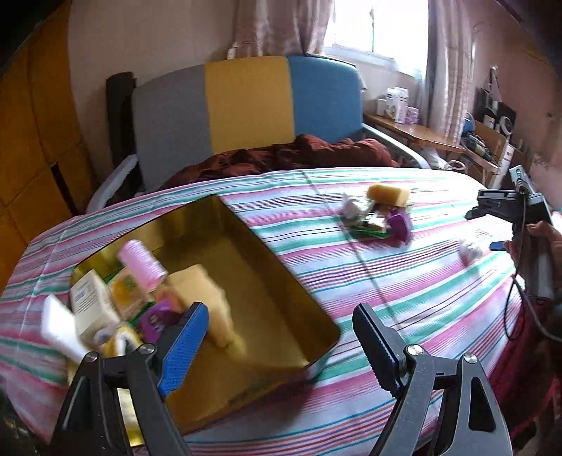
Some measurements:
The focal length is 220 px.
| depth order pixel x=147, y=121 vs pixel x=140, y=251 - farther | Pixel x=147, y=121 |
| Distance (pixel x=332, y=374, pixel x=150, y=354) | 0.171 m |
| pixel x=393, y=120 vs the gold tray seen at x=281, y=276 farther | Pixel x=393, y=120 |
